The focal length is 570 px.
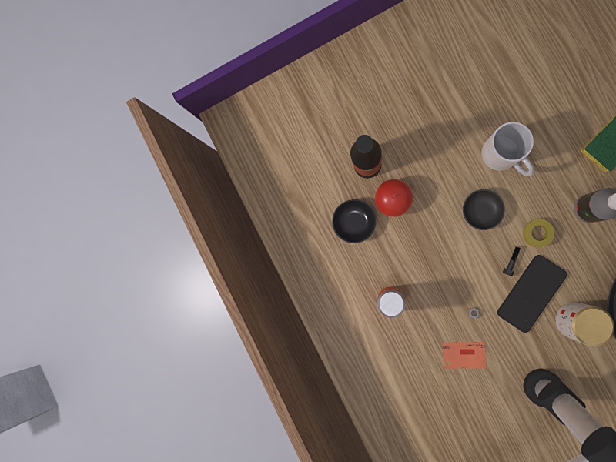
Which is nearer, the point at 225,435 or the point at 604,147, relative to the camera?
the point at 604,147

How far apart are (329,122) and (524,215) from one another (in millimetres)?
458

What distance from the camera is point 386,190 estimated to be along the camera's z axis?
1.147m

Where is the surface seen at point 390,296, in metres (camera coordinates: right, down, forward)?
(0.157, 0.123, 1.071)

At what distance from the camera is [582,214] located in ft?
3.692

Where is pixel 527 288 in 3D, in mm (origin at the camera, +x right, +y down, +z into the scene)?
(449, 118, 1160)

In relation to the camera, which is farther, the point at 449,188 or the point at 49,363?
the point at 49,363

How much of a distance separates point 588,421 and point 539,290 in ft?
1.136

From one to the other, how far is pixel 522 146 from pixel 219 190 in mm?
714

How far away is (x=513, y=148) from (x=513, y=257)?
0.743 ft

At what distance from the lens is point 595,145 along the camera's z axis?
1.139m

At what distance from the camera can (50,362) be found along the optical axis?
81.30 inches

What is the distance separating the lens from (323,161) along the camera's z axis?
1.235m

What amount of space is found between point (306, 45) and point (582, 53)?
0.576 meters

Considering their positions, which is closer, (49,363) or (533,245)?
(533,245)

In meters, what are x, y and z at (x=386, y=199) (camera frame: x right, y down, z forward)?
(0.160, -0.063, 1.144)

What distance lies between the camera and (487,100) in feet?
3.927

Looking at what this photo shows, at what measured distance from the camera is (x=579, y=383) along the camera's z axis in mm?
1146

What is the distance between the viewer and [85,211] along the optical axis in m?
2.076

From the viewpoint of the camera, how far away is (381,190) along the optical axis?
45.45 inches

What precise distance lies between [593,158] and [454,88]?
1.028 ft
